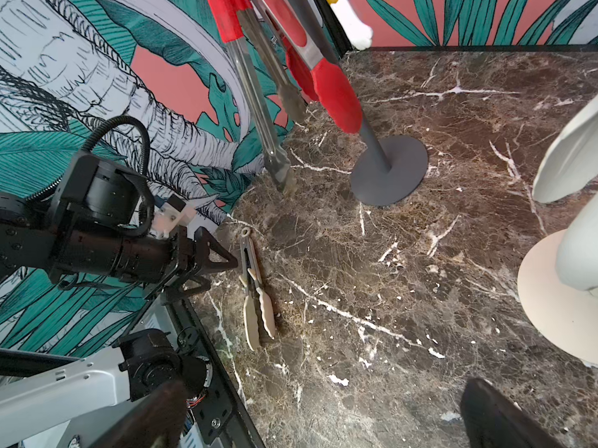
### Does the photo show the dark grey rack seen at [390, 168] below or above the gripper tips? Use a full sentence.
In the photo, the dark grey rack seen at [390, 168] is above the gripper tips.

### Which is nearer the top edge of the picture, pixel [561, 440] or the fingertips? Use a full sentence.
The fingertips are closer to the top edge than pixel [561, 440].

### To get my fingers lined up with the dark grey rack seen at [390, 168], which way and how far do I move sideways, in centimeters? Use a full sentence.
For the fingers to line up with the dark grey rack seen at [390, 168], the hand should shift 12.1 centimeters to the right.

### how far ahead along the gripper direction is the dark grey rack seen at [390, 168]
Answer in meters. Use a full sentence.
For the fingertips to be even with the dark grey rack seen at [390, 168], the arm must advance 0.424 meters.

